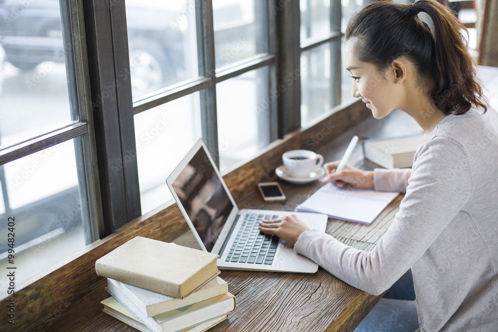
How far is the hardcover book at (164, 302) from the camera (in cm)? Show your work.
Opposite edges: (107, 284), (227, 283)
Physical size across the view ≈ 23.2 cm
Size in pixels = sqrt((227 - 107)^2 + (284 - 283)^2) = 120 px
Focal length ≈ 470 px
Depth = focal length * physical size / size in pixels = 470 * 23.2 / 120 = 90.9 cm
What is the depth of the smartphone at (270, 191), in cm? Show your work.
Opposite edges: (258, 184), (285, 199)
Physical size across the view ≈ 10.8 cm
Size in pixels = sqrt((285 - 258)^2 + (199 - 184)^2) = 31 px
Depth = focal length * physical size / size in pixels = 470 * 10.8 / 31 = 163.7 cm
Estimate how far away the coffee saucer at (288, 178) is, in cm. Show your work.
Opposite edges: (275, 172), (324, 174)
Physical size across the view ≈ 17.8 cm
Size in pixels = sqrt((324 - 275)^2 + (174 - 172)^2) = 49 px
Depth = focal length * physical size / size in pixels = 470 * 17.8 / 49 = 170.7 cm
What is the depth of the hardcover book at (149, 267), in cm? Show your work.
Opposite edges: (106, 254), (208, 279)
Physical size across the view ≈ 21.3 cm
Size in pixels = sqrt((208 - 106)^2 + (279 - 254)^2) = 105 px
Depth = focal length * physical size / size in pixels = 470 * 21.3 / 105 = 95.3 cm
